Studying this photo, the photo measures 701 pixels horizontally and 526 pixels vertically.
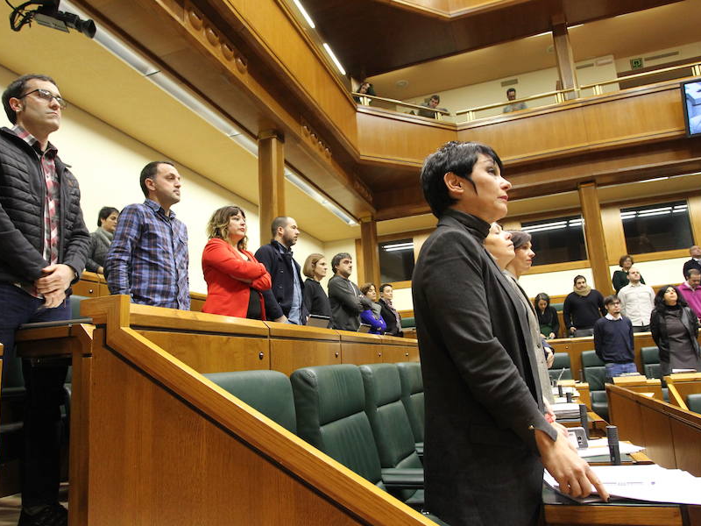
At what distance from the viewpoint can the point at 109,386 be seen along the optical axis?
821 mm

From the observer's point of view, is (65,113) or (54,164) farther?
(65,113)

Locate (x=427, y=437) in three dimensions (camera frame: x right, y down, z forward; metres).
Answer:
(0.13, 0.29, 0.89)

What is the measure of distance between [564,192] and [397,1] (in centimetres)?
321

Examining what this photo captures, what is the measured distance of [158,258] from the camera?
1.78 m

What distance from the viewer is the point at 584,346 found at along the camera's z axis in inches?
204

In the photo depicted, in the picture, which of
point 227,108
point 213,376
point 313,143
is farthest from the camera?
point 313,143

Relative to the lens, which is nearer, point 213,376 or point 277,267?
point 213,376

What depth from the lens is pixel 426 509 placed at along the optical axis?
0.89m

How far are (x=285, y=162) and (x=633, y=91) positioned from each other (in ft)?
13.3

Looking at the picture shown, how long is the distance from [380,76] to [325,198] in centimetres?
324

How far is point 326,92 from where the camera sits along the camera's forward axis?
4.86m

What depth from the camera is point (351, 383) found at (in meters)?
1.30

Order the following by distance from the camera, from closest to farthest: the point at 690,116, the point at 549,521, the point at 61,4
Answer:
the point at 549,521, the point at 61,4, the point at 690,116

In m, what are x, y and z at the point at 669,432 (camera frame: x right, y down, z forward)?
(1.27, 0.68, 2.16)

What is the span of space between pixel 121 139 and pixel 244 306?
137 inches

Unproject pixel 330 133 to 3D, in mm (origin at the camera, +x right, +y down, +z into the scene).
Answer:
(-186, -1219, 5085)

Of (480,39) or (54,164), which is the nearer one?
(54,164)

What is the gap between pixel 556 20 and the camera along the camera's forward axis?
6912 millimetres

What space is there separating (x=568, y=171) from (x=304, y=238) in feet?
13.5

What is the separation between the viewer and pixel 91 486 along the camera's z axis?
31.8 inches

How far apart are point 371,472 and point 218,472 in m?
0.60

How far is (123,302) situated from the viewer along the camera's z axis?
0.86m
